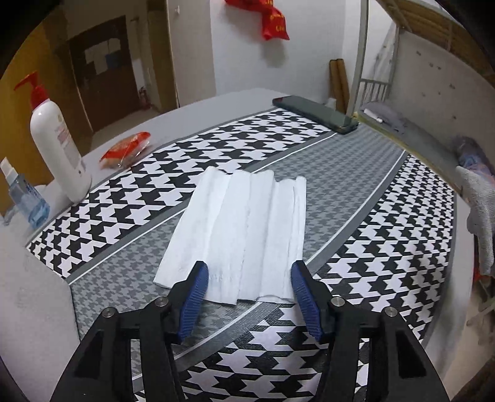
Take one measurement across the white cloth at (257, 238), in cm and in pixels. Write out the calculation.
Actual size: about 10.0 cm
Opposite edges: (177, 224), (302, 246)
Apparent size = sqrt((302 - 177)^2 + (246 - 224)^2) = 127 px
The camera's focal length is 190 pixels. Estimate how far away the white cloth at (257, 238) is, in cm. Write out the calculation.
Depth = focal length * actual size / apparent size = 190 * 10.0 / 127 = 15.0 cm
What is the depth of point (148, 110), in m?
2.58
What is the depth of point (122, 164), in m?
0.20
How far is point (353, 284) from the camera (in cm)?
11.8
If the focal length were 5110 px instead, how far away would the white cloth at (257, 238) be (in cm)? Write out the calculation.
Depth = focal length * actual size / apparent size = 5110 * 10.0 / 127 = 402.4 cm
